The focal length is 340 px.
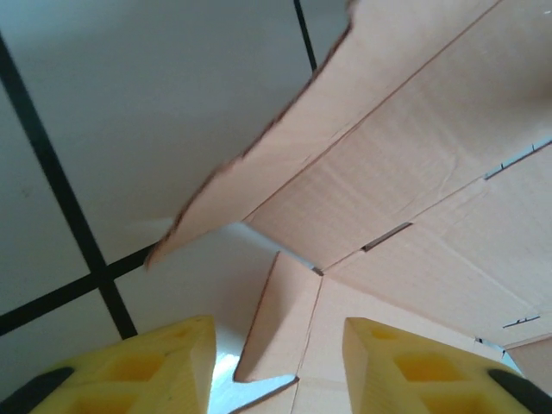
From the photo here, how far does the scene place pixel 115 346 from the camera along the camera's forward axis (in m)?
0.073

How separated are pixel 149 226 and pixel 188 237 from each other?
12 mm

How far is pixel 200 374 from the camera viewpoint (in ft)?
0.256

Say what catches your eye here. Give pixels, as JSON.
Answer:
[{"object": "box", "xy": [414, 172]}]

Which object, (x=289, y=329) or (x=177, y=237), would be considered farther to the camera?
(x=289, y=329)

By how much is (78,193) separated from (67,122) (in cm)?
1.7

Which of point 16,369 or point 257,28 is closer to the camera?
point 16,369

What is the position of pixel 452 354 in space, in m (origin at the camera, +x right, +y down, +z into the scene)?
(0.037, 0.030, 0.070)

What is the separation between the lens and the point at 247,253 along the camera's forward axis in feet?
0.373

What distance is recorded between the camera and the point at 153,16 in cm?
9.5

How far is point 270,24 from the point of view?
122 millimetres

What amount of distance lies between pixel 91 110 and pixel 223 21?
0.174ft

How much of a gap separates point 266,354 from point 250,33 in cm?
11.0

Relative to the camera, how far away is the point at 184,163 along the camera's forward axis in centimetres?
10.0

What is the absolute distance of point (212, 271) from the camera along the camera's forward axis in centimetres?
10.5

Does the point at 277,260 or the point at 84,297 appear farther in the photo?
the point at 277,260

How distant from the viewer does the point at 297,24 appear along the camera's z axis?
0.430 ft

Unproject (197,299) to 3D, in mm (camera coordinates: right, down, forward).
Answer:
(-23, 27, 102)
